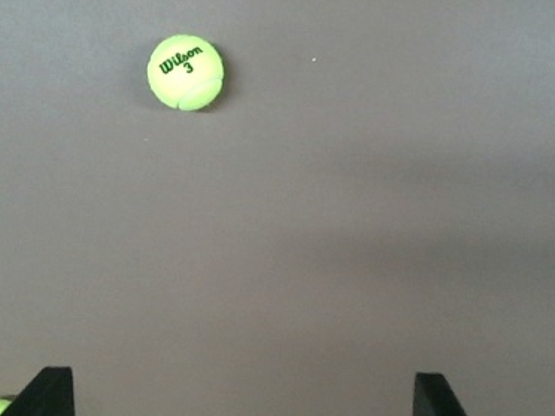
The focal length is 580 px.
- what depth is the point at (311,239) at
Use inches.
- 23.7 inches or so.
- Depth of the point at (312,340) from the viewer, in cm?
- That's 62.4 centimetres.
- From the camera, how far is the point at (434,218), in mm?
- Looks like 600 millimetres.
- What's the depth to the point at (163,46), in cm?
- Roughly 51.0 centimetres from the viewpoint.
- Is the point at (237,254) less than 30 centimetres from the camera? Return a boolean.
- false
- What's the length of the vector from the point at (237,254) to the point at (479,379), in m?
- About 0.300 metres.
